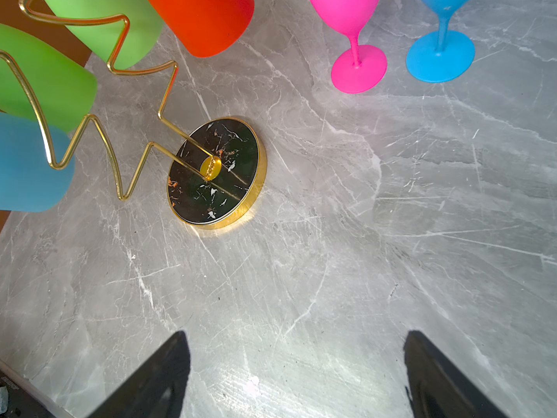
distance camera to the surface at (308, 164) - 34 centimeters
depth at the surface at (326, 186) - 32 centimeters
camera depth of the surface at (444, 157) - 27 centimeters
lens-to-surface at (67, 159) distance - 22 centimeters
